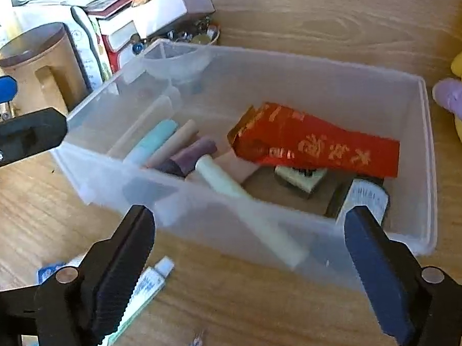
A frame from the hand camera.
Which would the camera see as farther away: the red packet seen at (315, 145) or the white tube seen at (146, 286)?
the red packet

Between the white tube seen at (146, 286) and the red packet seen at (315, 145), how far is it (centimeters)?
roughly 16.0 cm

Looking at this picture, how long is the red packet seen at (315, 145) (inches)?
roughly 5.3 in

